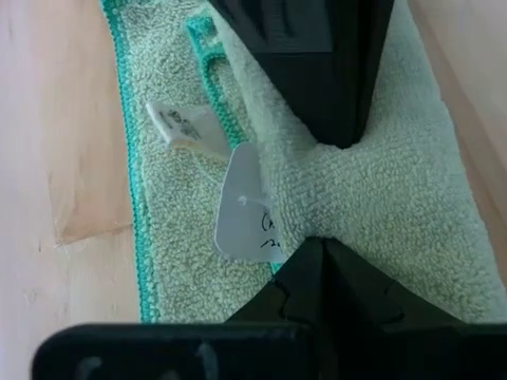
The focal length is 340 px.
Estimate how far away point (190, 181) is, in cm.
11.3
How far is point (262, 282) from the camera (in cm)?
10.6
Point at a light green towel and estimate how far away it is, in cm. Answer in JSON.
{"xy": [405, 216], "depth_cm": 9.9}
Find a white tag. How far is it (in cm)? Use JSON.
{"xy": [247, 233], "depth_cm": 10.6}
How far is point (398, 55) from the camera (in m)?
0.114
